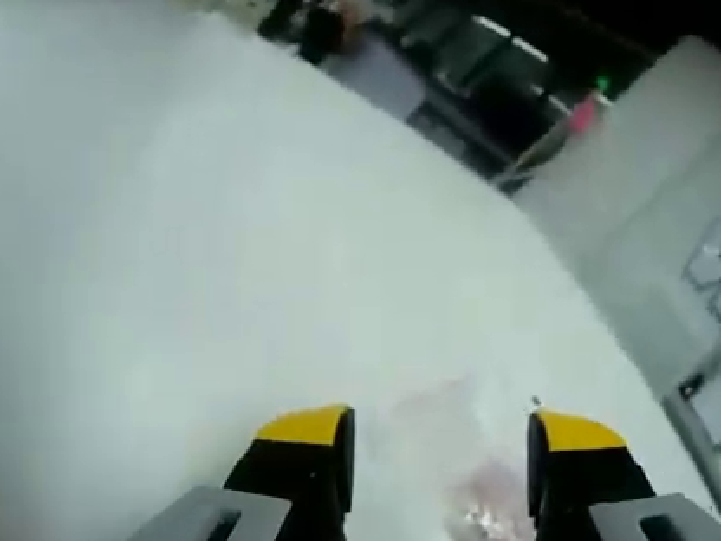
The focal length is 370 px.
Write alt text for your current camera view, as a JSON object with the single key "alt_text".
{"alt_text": "Tilted view of a robot gripper with yellow-tipped black fingers above a white, curved-edged surface, with a blurry room in the background."}
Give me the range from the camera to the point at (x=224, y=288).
Around 0.16 m
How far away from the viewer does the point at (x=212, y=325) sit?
Around 0.14 m
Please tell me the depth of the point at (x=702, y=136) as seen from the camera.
Around 1.56 m
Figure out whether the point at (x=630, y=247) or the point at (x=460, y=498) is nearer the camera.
The point at (x=460, y=498)
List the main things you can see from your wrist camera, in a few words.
White curved surface, two black-and-yellow gripper fingers, pinkish translucent patch, blurry dark background with a small green light
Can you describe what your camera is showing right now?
My two black gripper fingers with yellow tips are over a white surface with a curved edge, with a faint pinkish, shiny patch between them and a blurry, tilted room behind.
